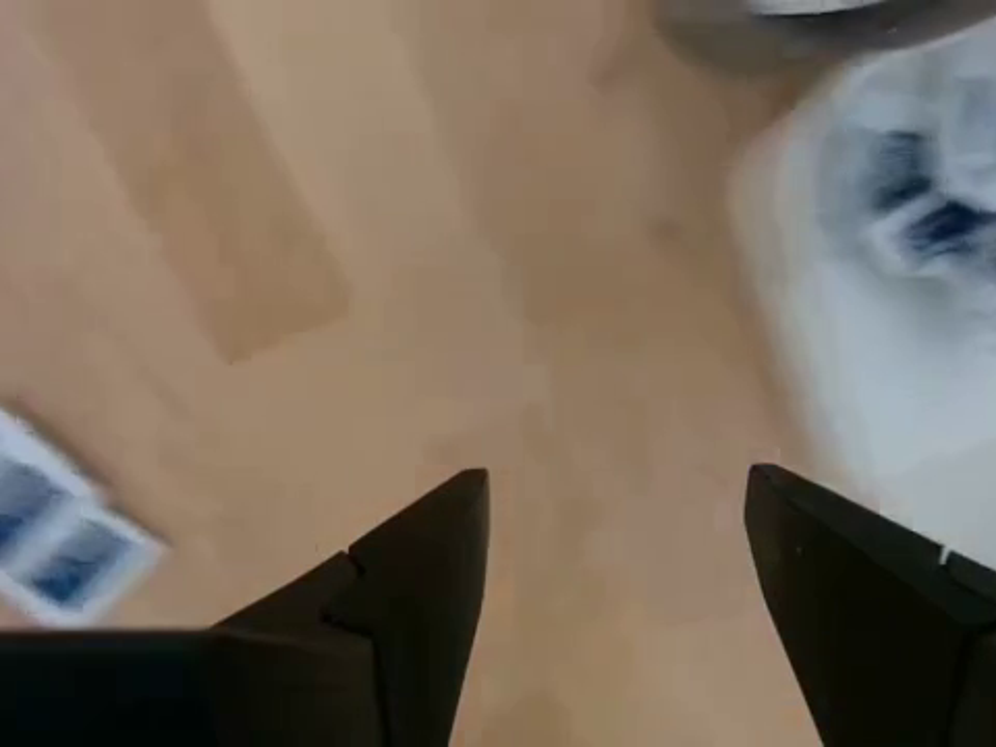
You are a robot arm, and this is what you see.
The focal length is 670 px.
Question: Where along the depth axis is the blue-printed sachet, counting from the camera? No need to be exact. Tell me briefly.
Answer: 22 centimetres or so.

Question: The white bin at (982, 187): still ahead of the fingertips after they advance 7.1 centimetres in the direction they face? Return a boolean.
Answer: True

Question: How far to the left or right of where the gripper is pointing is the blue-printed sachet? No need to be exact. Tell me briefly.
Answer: Approximately 18 centimetres left.

